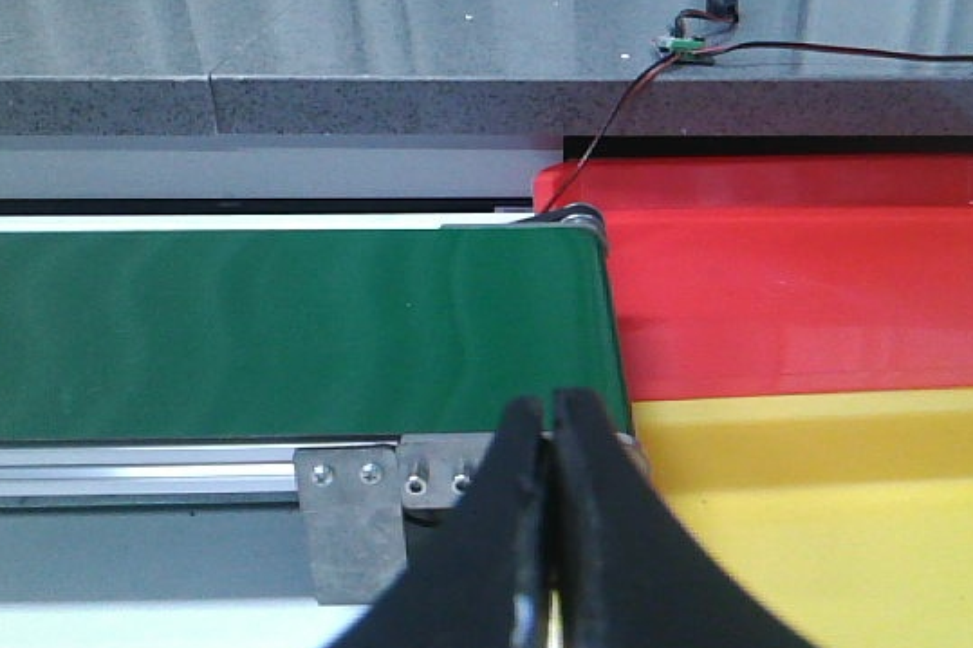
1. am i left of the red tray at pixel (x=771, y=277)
yes
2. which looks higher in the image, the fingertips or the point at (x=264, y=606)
In the image, the fingertips appear higher than the point at (x=264, y=606).
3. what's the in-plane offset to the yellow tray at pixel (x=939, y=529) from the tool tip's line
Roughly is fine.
147mm to the right and 159mm down to line up with the yellow tray at pixel (x=939, y=529).
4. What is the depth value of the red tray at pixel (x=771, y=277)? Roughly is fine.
Somewhere near 519mm.
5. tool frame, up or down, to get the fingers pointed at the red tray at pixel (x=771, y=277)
In the gripper's own frame, pointing straight at the red tray at pixel (x=771, y=277) requires the gripper to move down.
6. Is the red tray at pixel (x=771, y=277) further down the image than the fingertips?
No.
